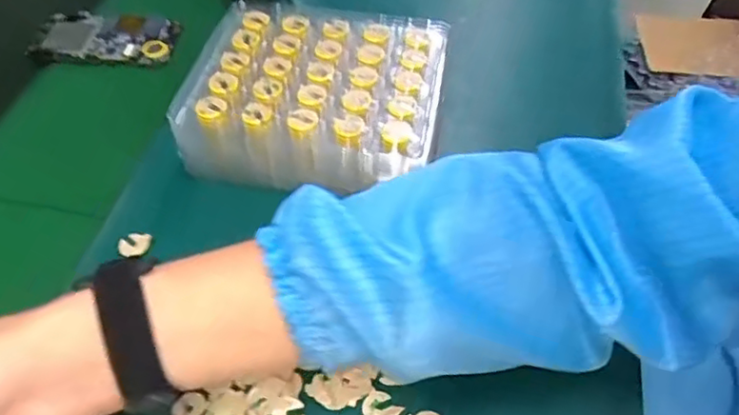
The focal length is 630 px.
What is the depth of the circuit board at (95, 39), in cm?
57.7
